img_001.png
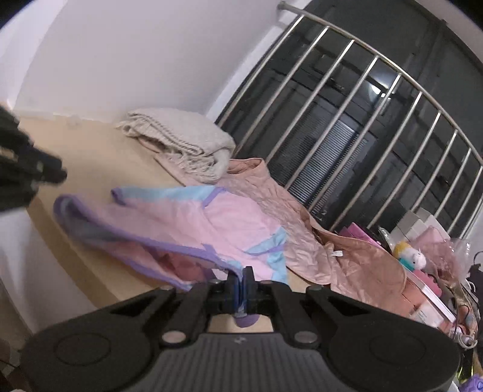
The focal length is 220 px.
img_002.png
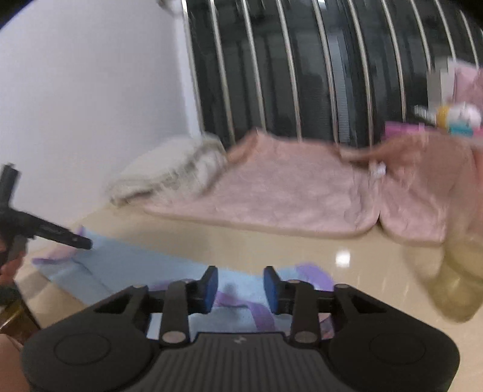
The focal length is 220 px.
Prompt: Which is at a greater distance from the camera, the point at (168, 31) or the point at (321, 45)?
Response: point at (168, 31)

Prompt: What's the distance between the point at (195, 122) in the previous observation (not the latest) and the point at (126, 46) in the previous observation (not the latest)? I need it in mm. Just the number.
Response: 324

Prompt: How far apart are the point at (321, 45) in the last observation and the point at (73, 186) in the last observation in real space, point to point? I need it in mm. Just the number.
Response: 954

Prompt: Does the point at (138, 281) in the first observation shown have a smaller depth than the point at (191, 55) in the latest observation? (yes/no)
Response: Yes.

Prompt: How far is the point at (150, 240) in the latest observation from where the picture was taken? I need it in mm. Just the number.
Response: 341

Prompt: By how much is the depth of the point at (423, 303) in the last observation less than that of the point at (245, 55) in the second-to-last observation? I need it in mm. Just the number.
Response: 729

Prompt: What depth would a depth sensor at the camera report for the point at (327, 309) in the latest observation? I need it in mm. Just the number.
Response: 85

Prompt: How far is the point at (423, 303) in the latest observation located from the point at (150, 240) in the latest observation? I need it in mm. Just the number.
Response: 376

